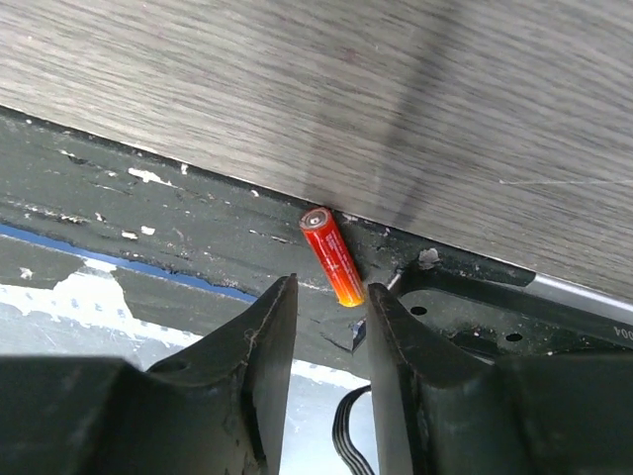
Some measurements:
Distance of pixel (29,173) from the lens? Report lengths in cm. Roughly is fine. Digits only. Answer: 15
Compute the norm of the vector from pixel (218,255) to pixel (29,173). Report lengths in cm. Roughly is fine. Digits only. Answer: 7
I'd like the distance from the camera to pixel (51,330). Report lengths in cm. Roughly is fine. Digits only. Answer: 24
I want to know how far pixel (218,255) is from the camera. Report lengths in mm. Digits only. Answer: 164
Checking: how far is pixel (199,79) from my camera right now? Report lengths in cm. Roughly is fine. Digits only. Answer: 11
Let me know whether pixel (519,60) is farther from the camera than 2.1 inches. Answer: yes
